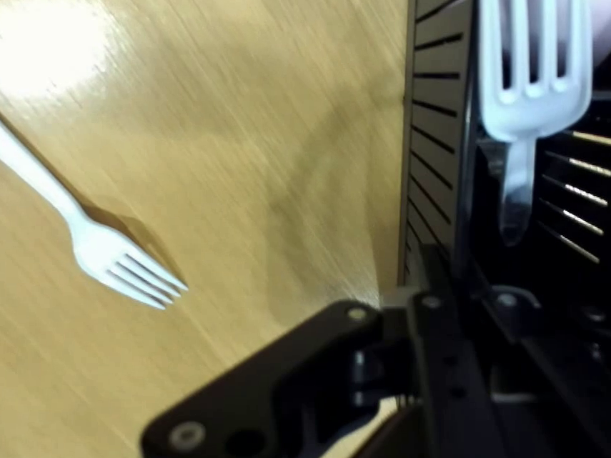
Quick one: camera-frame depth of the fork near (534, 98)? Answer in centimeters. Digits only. 14.2
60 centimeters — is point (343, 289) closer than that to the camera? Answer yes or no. Yes
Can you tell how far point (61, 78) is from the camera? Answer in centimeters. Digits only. 23.2
